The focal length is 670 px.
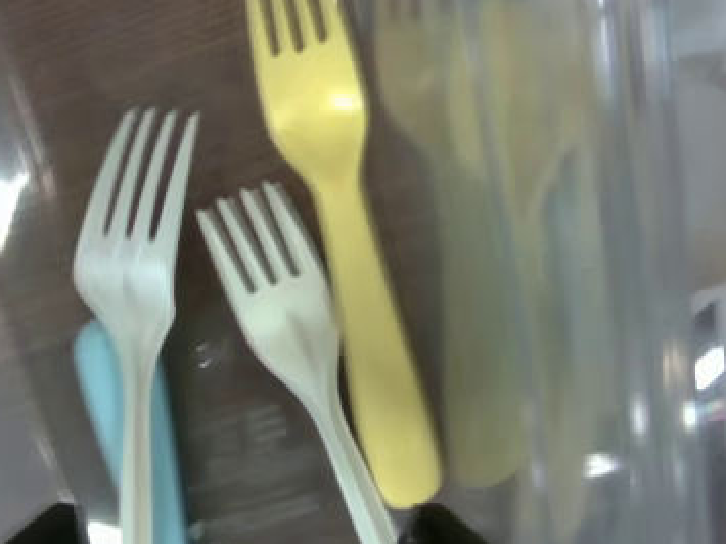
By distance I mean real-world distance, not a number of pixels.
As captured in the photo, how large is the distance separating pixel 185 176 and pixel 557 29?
0.11m

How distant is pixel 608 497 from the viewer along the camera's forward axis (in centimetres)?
23.0

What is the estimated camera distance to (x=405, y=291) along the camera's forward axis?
0.651 feet

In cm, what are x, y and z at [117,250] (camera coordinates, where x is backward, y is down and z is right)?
(-17.2, -0.6, -6.6)

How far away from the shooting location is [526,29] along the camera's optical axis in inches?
7.37

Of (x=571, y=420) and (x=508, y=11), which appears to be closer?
(x=508, y=11)

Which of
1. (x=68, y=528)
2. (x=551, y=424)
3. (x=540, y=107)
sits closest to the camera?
(x=68, y=528)

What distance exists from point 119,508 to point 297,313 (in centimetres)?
7.8

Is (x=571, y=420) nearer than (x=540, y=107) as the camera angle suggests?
No

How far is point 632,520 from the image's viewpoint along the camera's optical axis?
0.23 meters

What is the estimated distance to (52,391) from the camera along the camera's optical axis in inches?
7.13

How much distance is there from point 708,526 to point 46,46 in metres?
0.26

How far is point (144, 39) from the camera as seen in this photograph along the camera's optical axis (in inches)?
6.59

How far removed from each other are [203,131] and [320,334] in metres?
0.07

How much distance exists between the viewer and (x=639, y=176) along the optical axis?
0.669ft

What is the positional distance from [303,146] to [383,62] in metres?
0.03

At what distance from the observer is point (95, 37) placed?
16.4cm

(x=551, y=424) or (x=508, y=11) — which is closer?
(x=508, y=11)

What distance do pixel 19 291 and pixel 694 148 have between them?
19.3 centimetres

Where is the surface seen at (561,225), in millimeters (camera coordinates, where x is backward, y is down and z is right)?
(-204, -13, 56)

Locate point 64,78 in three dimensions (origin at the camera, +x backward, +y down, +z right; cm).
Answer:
(-16.4, -5.1, -7.8)

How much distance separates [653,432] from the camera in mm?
229

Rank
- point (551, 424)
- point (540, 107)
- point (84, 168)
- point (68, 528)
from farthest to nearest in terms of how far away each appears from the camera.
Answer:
point (551, 424) → point (540, 107) → point (84, 168) → point (68, 528)
